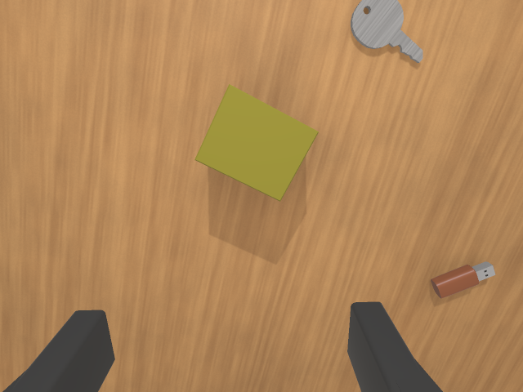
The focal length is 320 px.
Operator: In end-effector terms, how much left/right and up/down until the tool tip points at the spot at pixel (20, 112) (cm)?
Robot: Left by 13.0 cm and up by 6.0 cm
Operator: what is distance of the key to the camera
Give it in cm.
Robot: About 17.4 cm
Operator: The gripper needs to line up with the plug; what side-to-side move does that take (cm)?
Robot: Right by 14.5 cm
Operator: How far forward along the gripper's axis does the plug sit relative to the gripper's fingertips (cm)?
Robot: About 10.2 cm
